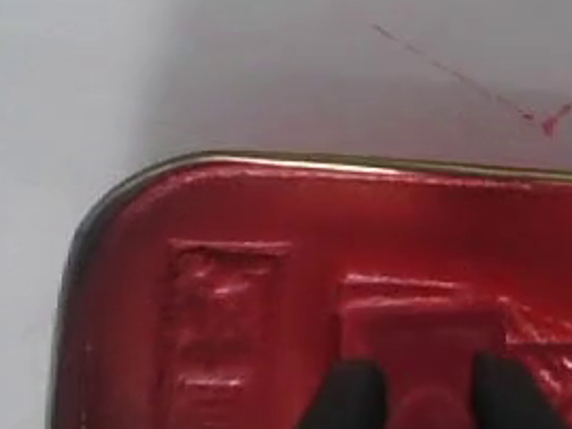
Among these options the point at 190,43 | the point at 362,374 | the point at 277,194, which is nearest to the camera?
the point at 362,374

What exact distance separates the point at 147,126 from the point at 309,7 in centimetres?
3.7

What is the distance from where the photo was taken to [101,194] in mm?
200

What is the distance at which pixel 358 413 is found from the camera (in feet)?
0.333

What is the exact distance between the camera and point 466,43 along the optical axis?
19.0 cm

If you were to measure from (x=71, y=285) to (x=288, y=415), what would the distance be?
0.043 metres

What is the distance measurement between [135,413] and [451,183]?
6.7cm

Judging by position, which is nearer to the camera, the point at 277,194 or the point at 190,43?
the point at 277,194

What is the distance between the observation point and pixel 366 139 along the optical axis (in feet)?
0.630

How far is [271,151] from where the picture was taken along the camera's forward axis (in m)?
0.194

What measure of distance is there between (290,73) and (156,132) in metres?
0.027

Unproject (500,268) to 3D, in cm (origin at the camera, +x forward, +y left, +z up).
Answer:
(17.7, -3.7, -0.9)

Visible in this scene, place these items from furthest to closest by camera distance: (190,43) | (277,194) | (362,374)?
(190,43), (277,194), (362,374)

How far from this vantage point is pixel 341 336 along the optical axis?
182 millimetres

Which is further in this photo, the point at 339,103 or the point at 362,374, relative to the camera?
the point at 339,103

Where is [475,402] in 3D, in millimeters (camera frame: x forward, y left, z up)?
(105, -19, -19)

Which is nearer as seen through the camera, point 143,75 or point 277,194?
point 277,194

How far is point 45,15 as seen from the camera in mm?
203

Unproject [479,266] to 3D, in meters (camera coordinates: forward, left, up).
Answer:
(0.177, -0.033, -0.009)

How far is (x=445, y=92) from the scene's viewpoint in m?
0.190

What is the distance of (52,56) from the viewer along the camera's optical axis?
0.203 m

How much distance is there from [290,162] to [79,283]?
0.134 ft

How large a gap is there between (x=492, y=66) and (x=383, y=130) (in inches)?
0.92
